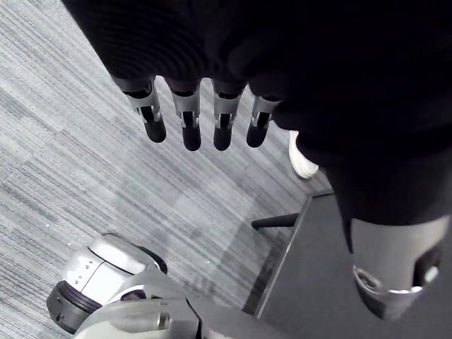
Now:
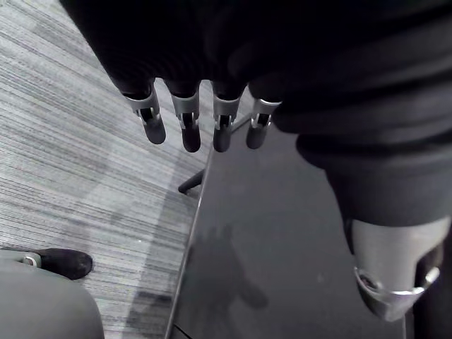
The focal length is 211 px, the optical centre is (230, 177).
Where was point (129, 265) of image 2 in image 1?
[195, 282]
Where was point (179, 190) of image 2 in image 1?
[252, 225]
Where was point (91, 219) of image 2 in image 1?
[177, 229]
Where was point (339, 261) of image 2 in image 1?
out of view
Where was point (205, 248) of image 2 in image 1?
[292, 297]
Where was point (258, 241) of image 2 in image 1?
[375, 315]
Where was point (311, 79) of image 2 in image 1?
on the gripper
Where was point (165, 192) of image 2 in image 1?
[240, 223]
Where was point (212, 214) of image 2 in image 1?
[302, 264]
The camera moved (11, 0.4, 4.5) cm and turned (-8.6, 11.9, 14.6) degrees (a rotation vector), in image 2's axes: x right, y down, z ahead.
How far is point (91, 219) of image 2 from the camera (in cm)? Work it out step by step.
In image 1: (177, 229)
Lens distortion: small
With the camera's turn undone = (177, 229) rotated by (8.6, -11.9, -14.6) degrees = (142, 217)
Shift in x = 142 - 91 = 51 px
Pixels from centre = 142 - 230 = -88 px
Depth = (focal length × move right - pixels from centre × move ahead) / shift = (211 × 11 - (-88) × 4.5) / 51 = (2321 - (-396)) / 51 = 2717 / 51 = 53.3 cm
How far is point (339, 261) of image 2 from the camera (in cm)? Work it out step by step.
In image 1: out of view, so can't triangulate
Depth by eye ≈ 16.7 cm
